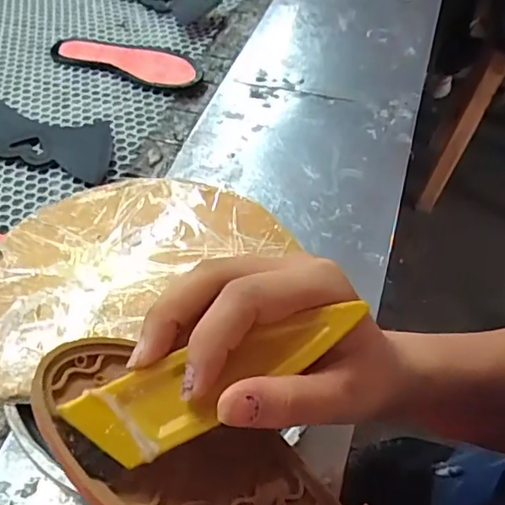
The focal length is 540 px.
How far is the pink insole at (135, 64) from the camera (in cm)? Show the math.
Edge pixels: (52, 47), (201, 77)
Real span ≈ 21.0 cm
Span in pixels = √((201 - 52)² + (77 - 47)²) = 152 px
Distance = focal length · real span / span in pixels = 540 · 21.0 / 152 = 74.6 cm
